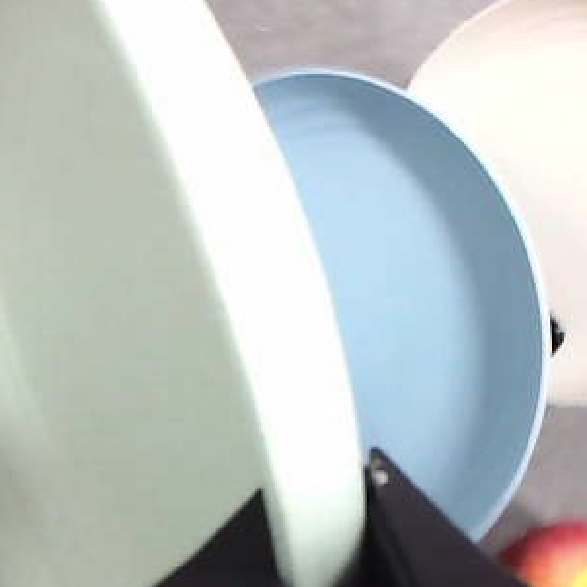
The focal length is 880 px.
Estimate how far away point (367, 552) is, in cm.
11.4
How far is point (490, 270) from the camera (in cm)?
31.5
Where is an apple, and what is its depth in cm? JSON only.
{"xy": [578, 562], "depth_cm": 35.1}
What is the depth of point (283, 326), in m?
0.091
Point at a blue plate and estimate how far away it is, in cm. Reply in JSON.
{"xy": [426, 254], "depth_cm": 33.9}
